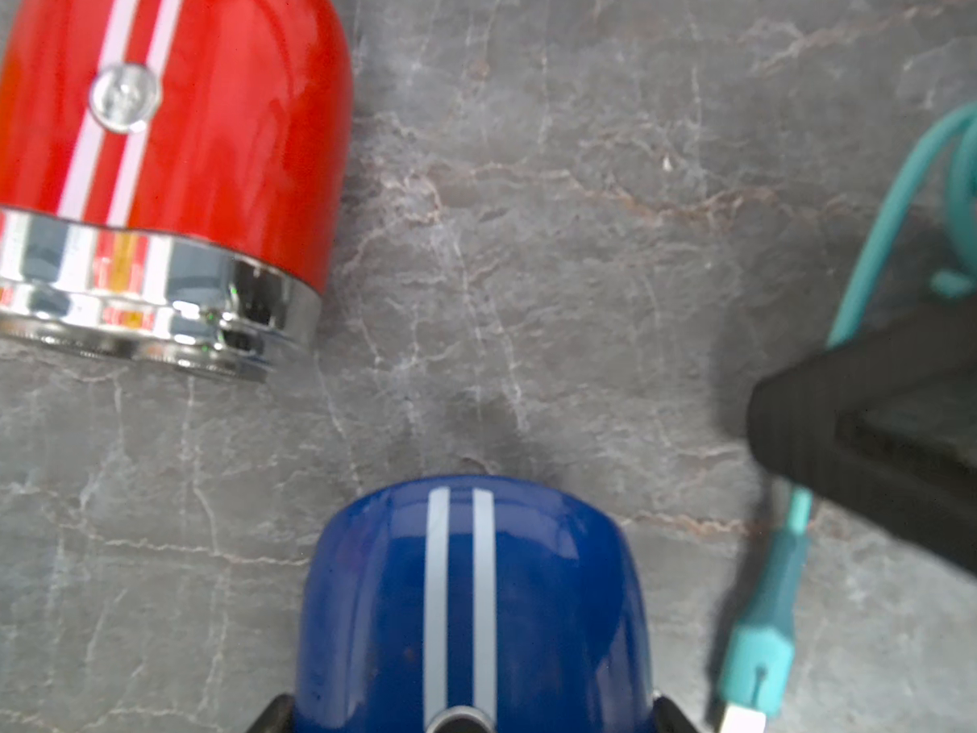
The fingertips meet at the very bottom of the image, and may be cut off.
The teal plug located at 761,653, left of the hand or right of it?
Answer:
Right
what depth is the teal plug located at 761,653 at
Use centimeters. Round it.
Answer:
10 centimeters
